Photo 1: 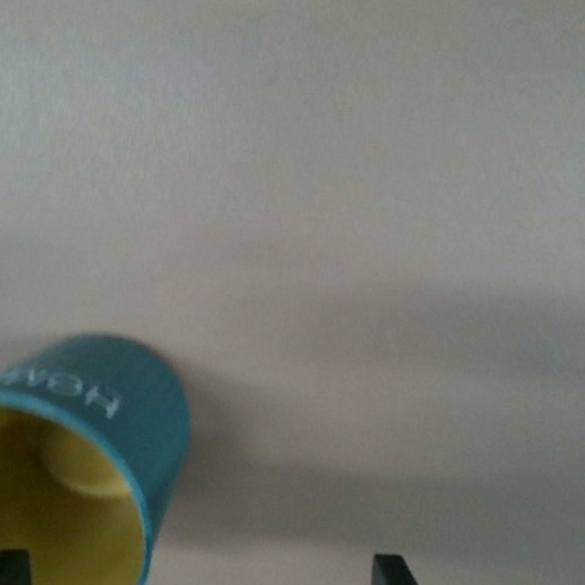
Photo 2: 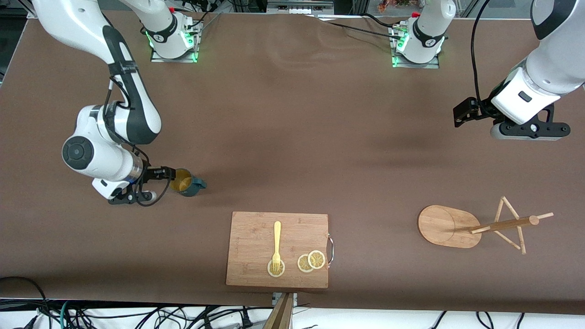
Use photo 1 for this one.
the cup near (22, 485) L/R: Left
